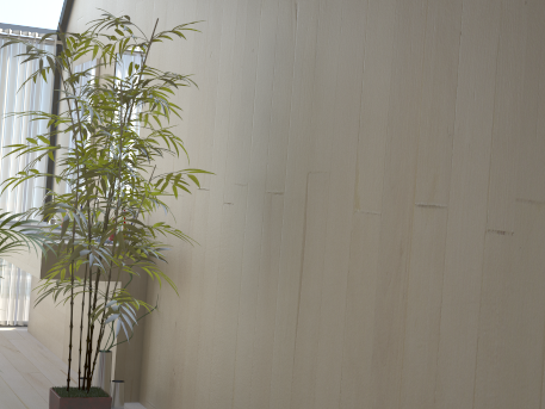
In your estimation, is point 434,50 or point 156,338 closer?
point 434,50

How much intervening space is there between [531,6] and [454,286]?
29.1 inches

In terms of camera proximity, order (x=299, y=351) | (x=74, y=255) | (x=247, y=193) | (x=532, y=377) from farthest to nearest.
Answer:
(x=247, y=193), (x=74, y=255), (x=299, y=351), (x=532, y=377)

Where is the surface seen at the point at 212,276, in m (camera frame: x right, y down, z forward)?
(-0.25, 0.30, 4.43)

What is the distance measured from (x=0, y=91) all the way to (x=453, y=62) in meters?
5.26

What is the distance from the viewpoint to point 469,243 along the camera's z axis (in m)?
2.68

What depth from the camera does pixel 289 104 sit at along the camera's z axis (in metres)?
3.80

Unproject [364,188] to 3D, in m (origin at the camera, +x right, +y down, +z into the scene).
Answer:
(0.28, -0.05, 3.23)

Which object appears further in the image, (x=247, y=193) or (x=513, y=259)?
(x=247, y=193)

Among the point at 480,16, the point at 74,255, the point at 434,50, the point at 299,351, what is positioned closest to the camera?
the point at 480,16

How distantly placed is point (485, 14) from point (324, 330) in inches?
48.2

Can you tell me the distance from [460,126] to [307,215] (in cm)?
96

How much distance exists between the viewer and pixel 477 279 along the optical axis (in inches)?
104

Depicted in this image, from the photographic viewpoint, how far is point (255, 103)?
4.11 m

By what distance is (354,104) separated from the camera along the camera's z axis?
3.32 m

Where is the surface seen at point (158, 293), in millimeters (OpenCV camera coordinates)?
(-546, 427, 5086)

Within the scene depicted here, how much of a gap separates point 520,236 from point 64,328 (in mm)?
4349

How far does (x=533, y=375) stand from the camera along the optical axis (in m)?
2.40

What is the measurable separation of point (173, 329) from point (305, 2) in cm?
182

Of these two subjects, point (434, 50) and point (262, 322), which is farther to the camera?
point (262, 322)

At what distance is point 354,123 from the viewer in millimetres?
3312

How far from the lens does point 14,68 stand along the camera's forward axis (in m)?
7.45

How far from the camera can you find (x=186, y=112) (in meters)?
4.91
